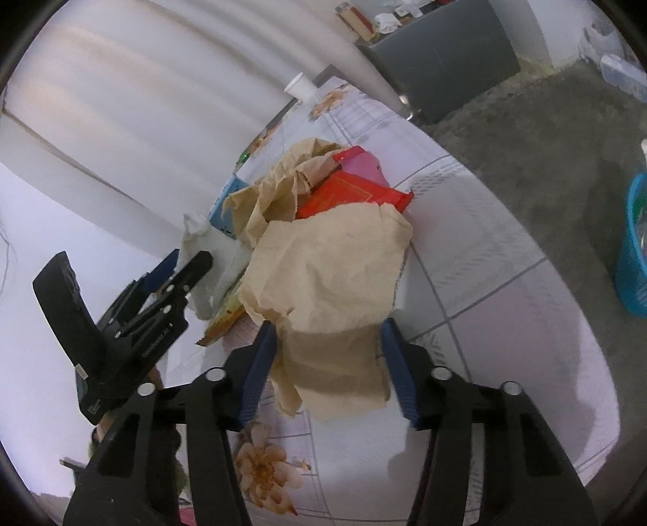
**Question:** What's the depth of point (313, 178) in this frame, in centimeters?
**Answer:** It's 21 centimeters away.

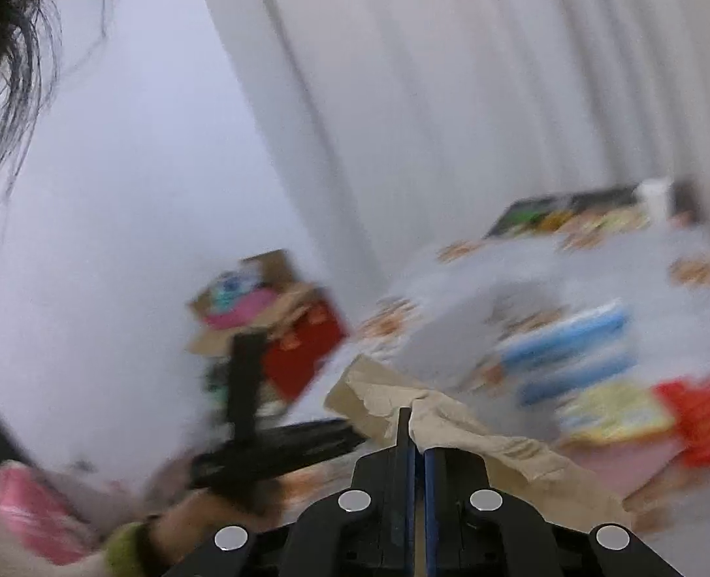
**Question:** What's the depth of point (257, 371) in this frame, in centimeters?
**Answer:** It's 30 centimeters away.

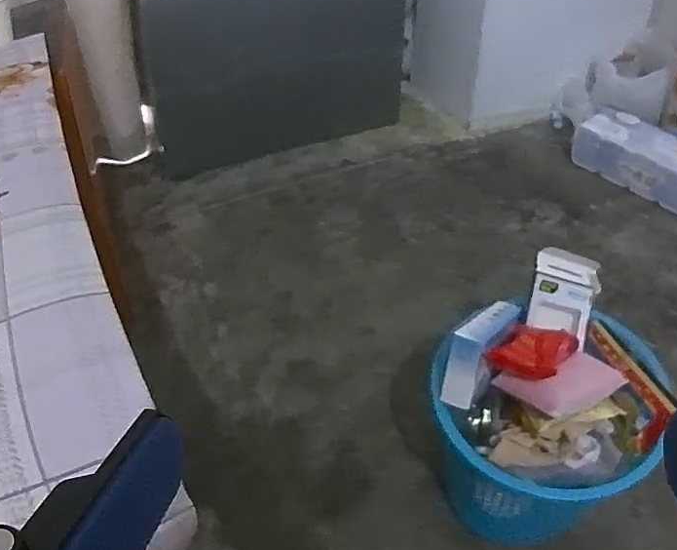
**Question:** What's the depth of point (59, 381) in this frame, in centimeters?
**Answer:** It's 24 centimeters away.

